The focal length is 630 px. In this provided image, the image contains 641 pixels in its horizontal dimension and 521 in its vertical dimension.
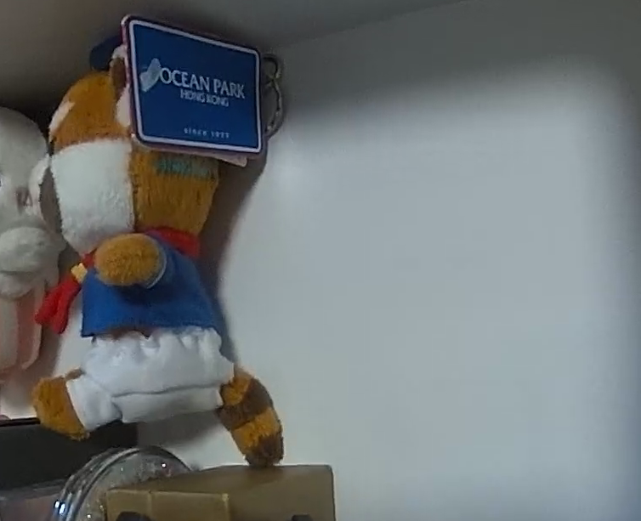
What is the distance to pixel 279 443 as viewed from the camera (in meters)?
0.204

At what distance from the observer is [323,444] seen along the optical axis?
0.199 meters

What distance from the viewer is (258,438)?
20.0 cm

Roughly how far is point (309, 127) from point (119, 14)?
74 millimetres

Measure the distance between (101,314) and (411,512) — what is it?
0.111m

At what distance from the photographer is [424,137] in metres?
0.199

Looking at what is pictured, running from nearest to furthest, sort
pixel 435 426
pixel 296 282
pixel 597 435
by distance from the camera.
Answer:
pixel 597 435 → pixel 435 426 → pixel 296 282

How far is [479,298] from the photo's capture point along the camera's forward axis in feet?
0.609

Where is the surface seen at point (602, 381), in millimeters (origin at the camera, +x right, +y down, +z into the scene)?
(80, 30, 165)

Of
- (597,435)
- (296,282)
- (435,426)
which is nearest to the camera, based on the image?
(597,435)

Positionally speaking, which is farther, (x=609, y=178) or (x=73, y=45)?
(x=73, y=45)

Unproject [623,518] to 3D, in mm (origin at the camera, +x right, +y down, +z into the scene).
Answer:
(88, 67, 156)

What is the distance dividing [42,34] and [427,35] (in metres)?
0.123

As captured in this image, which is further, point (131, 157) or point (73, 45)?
point (73, 45)

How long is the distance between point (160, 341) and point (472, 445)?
0.097 m

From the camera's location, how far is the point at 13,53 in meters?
0.195

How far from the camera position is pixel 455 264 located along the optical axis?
7.48 inches

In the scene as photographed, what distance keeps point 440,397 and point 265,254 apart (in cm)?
7.6

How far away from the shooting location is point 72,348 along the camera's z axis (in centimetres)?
24.9

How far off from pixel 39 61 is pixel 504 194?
6.27 inches

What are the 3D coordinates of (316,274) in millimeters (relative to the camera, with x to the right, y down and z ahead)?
(-1, 5, 210)

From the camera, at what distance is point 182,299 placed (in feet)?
0.618

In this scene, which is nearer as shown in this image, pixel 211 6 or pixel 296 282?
pixel 211 6
